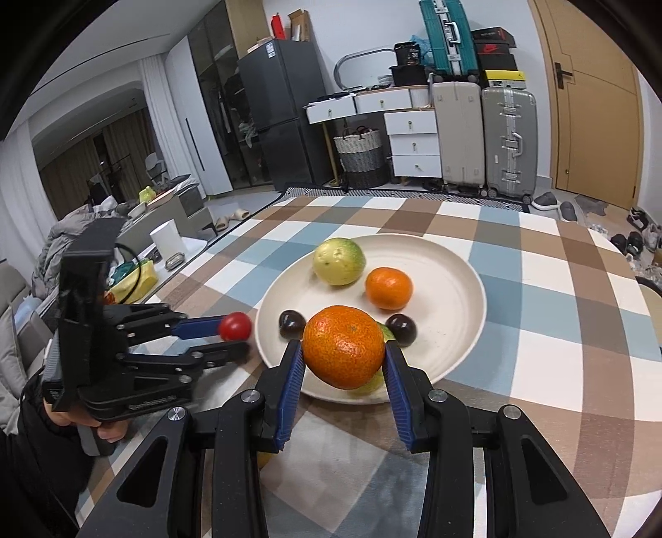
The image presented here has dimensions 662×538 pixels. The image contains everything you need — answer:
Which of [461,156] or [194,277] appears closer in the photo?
[194,277]

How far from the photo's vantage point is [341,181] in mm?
2213

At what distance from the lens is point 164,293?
38.0cm

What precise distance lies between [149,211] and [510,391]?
1697mm

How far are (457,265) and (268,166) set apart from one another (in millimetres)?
2682

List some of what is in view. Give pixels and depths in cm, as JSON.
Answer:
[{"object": "orange tangerine", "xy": [344, 347], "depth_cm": 11.2}]

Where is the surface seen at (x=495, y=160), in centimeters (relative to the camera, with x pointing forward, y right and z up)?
(136.7, 105.7, 87.3)

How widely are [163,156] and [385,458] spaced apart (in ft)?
15.355

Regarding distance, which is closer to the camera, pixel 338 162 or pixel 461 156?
pixel 461 156

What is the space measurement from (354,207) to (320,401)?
378 millimetres

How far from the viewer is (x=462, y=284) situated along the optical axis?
0.231 meters

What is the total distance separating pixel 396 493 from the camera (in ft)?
0.391

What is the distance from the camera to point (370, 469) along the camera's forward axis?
5.40 inches

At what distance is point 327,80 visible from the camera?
1.905m

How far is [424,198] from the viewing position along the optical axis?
1.704m

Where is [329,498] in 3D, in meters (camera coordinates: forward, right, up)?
(0.124, -0.009, -0.140)

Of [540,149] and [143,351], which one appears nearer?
[143,351]

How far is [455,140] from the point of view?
1453 mm
